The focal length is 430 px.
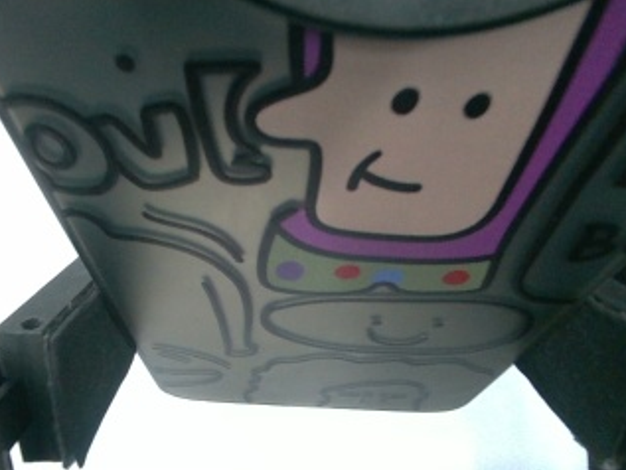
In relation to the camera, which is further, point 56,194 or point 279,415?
point 279,415

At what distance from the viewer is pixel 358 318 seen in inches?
2.85

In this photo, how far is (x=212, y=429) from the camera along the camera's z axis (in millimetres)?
147

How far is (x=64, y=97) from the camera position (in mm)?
40

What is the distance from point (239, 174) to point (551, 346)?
0.208 feet

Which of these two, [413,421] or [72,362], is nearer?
[72,362]

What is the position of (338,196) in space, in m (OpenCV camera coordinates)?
(0.003, -0.005, 0.051)

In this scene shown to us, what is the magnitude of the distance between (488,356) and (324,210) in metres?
0.051

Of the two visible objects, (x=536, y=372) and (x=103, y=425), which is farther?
(x=103, y=425)

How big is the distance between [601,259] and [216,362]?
0.220 feet

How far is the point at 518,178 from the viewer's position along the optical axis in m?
0.049

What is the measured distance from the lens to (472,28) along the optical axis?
0.036 metres

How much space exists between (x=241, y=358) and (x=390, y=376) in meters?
0.031

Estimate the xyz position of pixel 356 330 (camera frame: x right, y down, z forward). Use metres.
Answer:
(0.007, 0.017, 0.075)

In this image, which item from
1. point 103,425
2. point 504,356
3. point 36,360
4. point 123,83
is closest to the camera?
point 123,83

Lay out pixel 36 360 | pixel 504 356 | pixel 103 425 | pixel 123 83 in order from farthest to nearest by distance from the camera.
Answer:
pixel 103 425 > pixel 504 356 > pixel 36 360 > pixel 123 83

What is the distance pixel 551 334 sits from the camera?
0.077 metres

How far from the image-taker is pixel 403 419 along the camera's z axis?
0.152 m

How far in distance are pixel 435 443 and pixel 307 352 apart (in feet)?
0.310

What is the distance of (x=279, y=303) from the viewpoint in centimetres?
6.8

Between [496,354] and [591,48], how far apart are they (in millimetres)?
59

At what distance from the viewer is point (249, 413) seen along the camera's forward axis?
0.489 feet

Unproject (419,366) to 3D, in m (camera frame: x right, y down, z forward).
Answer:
(0.021, 0.026, 0.086)
